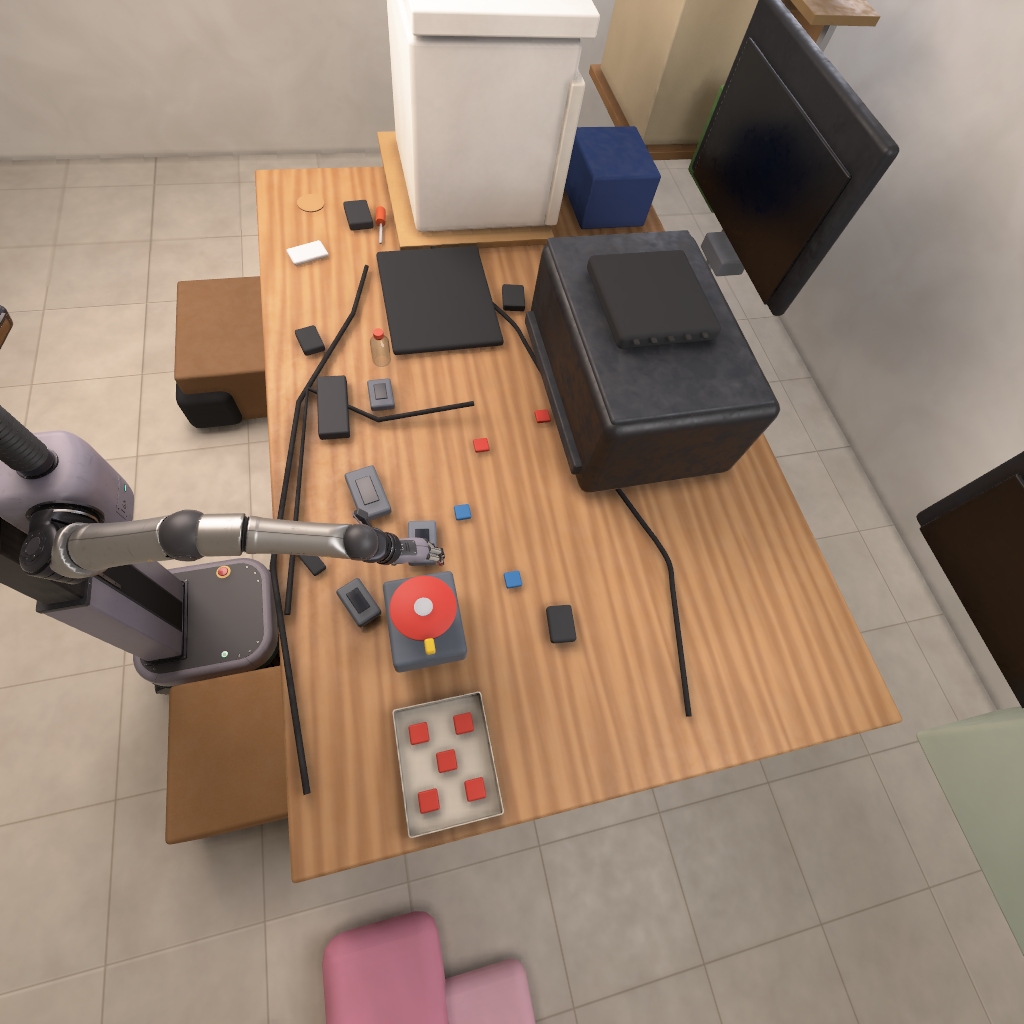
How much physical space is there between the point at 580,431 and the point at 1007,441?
178.4cm

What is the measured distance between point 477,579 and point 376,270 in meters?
1.24

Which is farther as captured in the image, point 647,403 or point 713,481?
point 713,481

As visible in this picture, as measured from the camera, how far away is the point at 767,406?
1531mm

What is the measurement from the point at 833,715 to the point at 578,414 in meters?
1.07

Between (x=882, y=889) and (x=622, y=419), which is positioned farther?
(x=882, y=889)

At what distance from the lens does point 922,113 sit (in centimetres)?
230.2

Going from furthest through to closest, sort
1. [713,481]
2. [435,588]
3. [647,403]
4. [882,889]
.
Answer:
1. [882,889]
2. [713,481]
3. [647,403]
4. [435,588]

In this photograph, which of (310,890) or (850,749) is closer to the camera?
(310,890)

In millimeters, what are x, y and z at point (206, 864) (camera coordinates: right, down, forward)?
(-985, 1137, 1831)

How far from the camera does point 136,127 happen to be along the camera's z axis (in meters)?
3.13

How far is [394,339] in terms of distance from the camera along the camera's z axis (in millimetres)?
1897

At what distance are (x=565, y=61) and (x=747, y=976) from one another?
2955 mm

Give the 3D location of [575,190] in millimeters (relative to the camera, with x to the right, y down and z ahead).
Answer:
(255, -1290, 2277)

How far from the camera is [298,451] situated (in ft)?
5.58

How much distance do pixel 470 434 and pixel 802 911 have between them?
1992mm

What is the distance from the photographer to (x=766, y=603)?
1653 millimetres

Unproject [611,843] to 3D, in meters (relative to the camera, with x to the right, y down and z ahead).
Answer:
(0.349, 1.162, 1.989)

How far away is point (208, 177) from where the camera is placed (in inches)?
128.17

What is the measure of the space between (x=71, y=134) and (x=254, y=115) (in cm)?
96.9

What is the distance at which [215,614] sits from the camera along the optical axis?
1.94 metres

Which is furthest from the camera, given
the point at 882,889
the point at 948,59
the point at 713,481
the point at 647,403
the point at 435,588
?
the point at 948,59

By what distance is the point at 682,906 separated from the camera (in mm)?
1930
